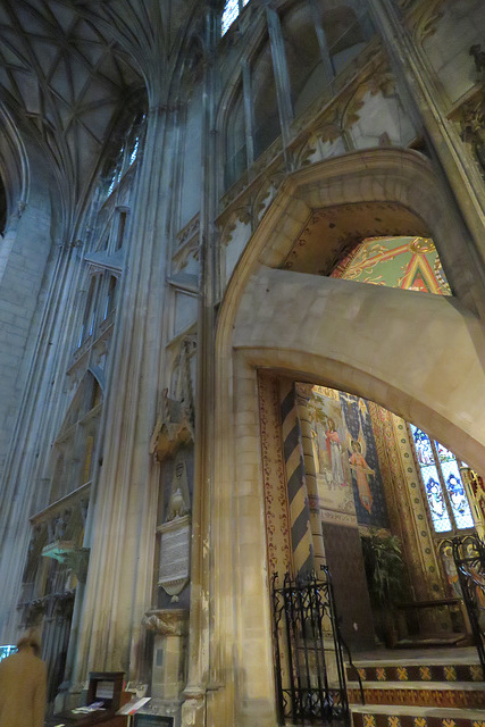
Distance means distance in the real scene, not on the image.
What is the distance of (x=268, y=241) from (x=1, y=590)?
26.6ft

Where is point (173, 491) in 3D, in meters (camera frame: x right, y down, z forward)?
(-0.86, 1.59, 6.01)

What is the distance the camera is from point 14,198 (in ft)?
51.6

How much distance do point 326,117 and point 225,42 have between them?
17.4 ft

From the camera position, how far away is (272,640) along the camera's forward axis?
180 inches

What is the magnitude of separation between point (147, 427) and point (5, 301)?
28.1 feet

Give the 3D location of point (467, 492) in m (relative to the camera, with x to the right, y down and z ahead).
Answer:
(4.74, 2.72, 10.20)

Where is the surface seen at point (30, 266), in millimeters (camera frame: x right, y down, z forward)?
(-6216, -2842, 14156)

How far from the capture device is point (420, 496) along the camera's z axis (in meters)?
10.8

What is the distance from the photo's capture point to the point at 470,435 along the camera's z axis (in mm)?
3555

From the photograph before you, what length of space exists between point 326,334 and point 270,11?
669 cm

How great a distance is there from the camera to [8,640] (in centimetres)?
857

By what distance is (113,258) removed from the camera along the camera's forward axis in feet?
34.3

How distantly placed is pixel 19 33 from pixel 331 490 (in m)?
15.4

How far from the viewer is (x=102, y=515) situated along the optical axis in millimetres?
6324

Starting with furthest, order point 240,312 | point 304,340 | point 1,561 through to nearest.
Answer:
1. point 1,561
2. point 240,312
3. point 304,340

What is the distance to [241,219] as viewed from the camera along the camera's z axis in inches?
282

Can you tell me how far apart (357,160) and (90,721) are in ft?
18.2

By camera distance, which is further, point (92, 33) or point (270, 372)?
point (92, 33)

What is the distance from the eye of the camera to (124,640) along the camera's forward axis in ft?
18.1

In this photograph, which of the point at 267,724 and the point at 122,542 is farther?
the point at 122,542

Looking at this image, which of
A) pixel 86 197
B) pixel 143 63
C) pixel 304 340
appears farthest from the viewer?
pixel 86 197

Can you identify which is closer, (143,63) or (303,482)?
(303,482)
